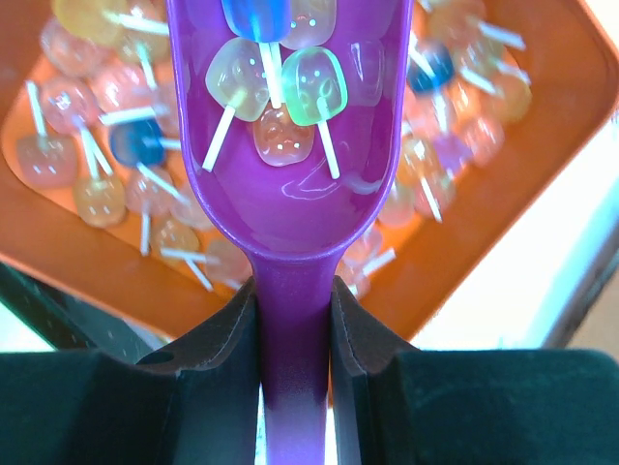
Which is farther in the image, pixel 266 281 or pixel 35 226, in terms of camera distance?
pixel 35 226

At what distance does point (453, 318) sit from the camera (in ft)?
0.771

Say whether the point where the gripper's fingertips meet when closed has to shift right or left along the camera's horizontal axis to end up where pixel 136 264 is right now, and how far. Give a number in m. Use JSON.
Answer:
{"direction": "left", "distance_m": 0.072}

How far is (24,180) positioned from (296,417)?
150mm

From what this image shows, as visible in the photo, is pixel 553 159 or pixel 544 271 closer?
pixel 553 159

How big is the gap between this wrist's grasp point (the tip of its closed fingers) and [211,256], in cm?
5.8

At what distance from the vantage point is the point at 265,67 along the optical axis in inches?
4.19

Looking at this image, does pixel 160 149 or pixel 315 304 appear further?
pixel 160 149

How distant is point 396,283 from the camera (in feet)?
0.637

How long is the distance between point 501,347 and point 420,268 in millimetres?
119

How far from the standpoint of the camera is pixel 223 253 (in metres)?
0.188

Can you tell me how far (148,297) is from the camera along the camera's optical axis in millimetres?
153

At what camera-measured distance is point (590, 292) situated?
243 mm

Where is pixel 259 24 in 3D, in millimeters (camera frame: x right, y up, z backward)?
(-14, 55, -99)

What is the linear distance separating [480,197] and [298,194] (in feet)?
0.341

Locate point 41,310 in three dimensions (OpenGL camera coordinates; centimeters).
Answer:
(-10.0, -2.8, -13.9)

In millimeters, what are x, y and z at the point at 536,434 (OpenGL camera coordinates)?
(18, -16, -29)

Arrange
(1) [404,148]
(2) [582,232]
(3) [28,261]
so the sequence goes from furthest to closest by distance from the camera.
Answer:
(2) [582,232]
(1) [404,148]
(3) [28,261]

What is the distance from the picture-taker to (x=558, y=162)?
0.152m

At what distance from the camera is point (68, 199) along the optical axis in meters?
0.167

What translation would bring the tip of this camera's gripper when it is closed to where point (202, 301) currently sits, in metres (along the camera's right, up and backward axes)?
(-0.046, -0.012, -0.032)

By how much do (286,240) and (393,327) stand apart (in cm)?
9.3

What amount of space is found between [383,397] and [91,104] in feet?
0.554

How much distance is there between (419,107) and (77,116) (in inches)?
5.83

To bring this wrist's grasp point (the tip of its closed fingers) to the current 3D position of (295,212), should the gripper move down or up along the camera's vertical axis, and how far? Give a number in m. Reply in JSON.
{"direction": "up", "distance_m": 0.026}

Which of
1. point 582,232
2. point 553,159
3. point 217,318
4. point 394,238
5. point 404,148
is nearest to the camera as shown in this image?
point 217,318

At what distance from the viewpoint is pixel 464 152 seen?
7.37 inches
